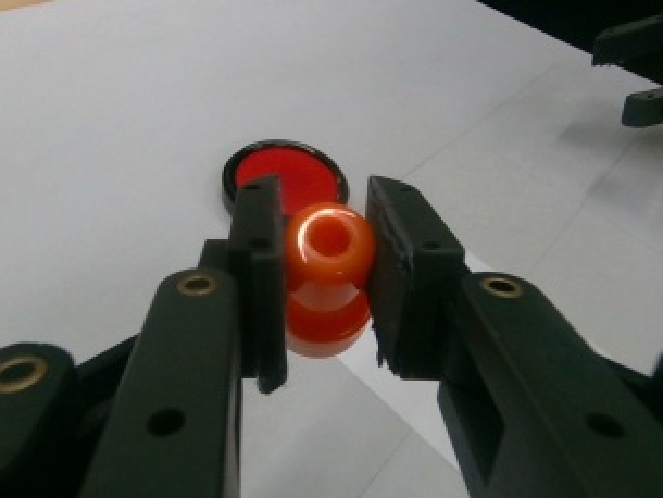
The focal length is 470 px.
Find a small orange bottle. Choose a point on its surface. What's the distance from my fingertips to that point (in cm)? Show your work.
Where the fingertips would meet: pixel (312, 240), depth: about 10.8 cm
Small orange bottle: pixel (327, 233), depth: about 10.6 cm
Ahead = object depth - fingertip depth = 10.6 - 10.8 = -0.2 cm
Right of the fingertips: about 0.3 cm
Down from the fingertips: about -0.1 cm
Total distance = sqrt(ahead^2 + right^2 + down^2) = sqrt((-0.2)^2 + 0.3^2 + (-0.1)^2) = 0.4 cm
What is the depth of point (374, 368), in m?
0.204
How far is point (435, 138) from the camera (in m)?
0.325
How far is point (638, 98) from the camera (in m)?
0.286
